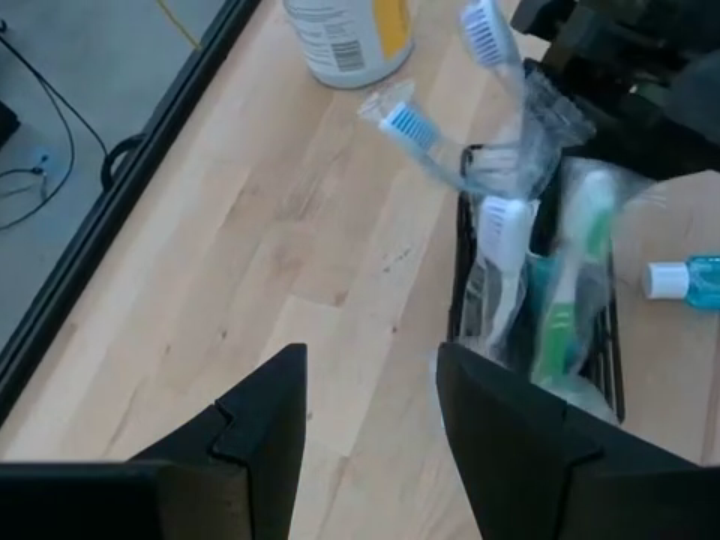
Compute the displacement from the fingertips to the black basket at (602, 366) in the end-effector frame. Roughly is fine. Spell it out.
right: six inches, then down: four inches, then forward: six inches
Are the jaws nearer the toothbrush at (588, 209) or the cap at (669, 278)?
the toothbrush
